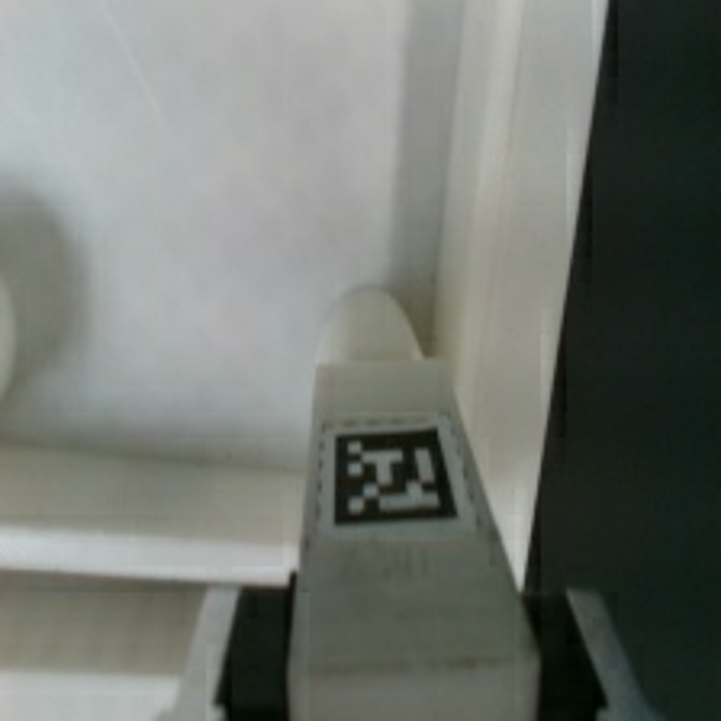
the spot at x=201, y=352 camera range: 14.9 centimeters
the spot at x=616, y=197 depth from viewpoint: 15.9 centimeters
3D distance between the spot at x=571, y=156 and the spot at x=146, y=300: 11.5 centimeters
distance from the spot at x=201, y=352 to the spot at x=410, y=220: 6.5 centimeters
